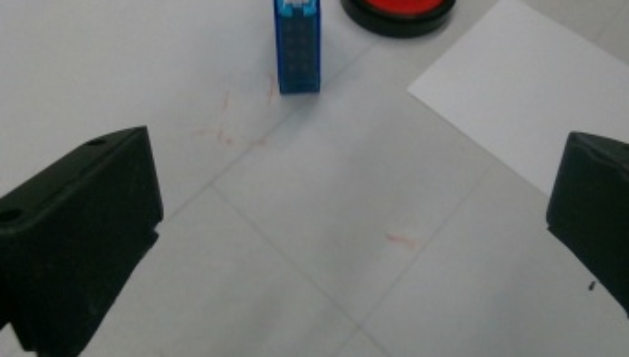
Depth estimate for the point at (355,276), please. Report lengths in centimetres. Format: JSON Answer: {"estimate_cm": 17.0}
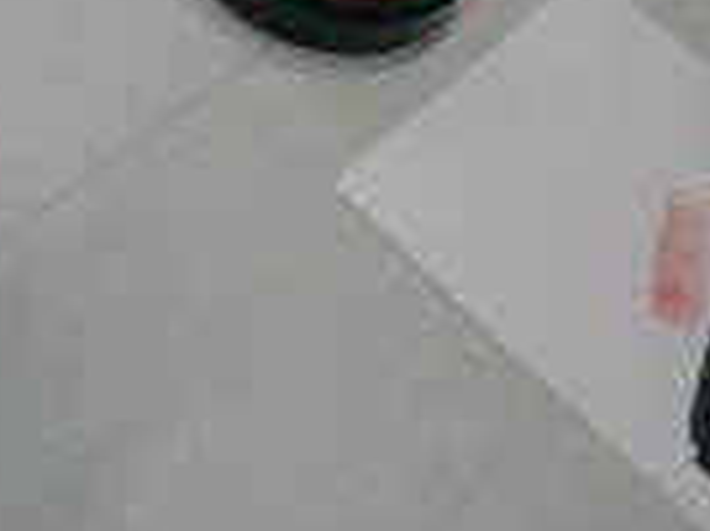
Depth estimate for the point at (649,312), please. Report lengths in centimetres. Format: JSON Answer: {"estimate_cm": 25.3}
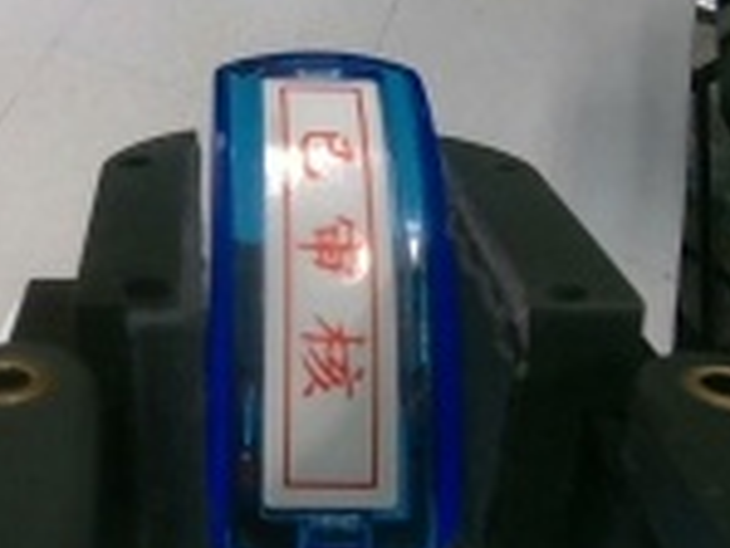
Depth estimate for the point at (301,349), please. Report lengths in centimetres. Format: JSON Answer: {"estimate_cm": 8.5}
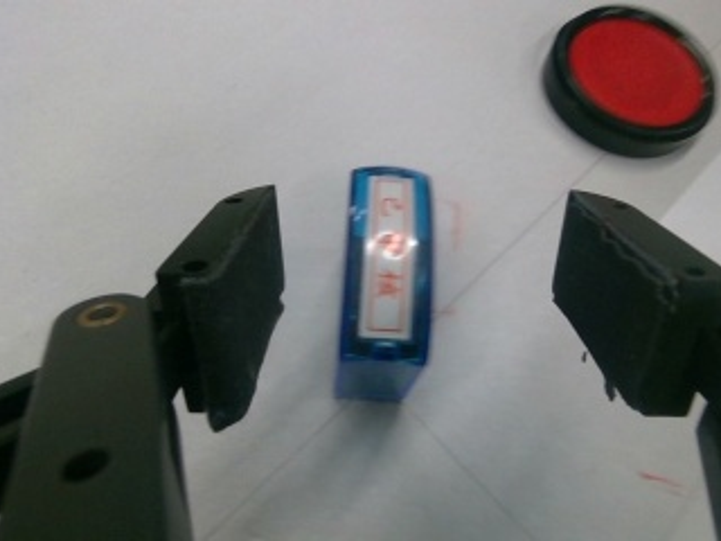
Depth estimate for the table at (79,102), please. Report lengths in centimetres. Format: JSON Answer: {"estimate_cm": 18.4}
